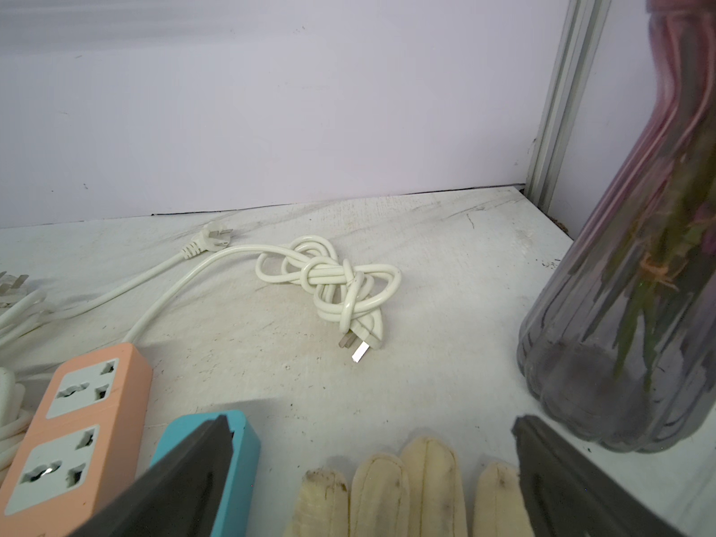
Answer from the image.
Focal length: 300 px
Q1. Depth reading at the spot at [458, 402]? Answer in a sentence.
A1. The spot at [458, 402] has a depth from the camera of 21.5 centimetres.

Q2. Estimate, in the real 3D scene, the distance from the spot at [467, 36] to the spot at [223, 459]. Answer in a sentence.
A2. The distance of the spot at [467, 36] from the spot at [223, 459] is about 45.9 centimetres.

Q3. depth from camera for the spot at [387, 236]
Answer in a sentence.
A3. The z-distance from the camera to the spot at [387, 236] is 38.7 centimetres.

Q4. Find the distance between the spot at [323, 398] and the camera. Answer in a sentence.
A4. The spot at [323, 398] appears at a camera distance of 22.3 centimetres.

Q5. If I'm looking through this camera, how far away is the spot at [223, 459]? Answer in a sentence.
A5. The z-distance from the camera to the spot at [223, 459] is 10.1 centimetres.

